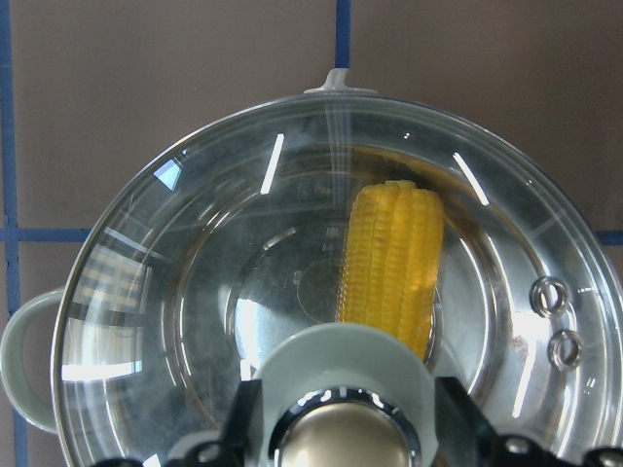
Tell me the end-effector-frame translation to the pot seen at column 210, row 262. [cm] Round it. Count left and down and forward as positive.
[7, -3, 11]
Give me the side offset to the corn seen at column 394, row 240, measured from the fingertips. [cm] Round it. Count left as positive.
-3
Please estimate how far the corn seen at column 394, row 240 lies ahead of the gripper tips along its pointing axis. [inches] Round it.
3
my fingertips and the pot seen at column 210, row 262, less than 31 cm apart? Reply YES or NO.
YES
